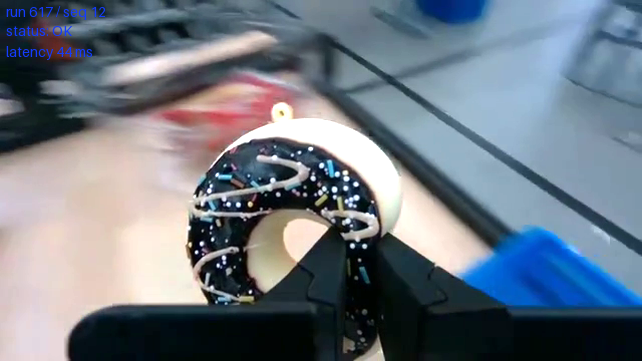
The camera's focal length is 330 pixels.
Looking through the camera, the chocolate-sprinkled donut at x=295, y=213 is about 4.1 inches away.
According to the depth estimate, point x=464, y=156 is 63.9 inches from the camera.
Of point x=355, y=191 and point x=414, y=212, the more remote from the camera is point x=414, y=212.
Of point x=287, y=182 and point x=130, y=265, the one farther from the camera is point x=130, y=265.
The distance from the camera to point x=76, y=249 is 11.9 inches.
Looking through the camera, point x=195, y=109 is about 13.4 inches away.
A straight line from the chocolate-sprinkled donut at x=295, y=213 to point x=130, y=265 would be 10.1 inches long.
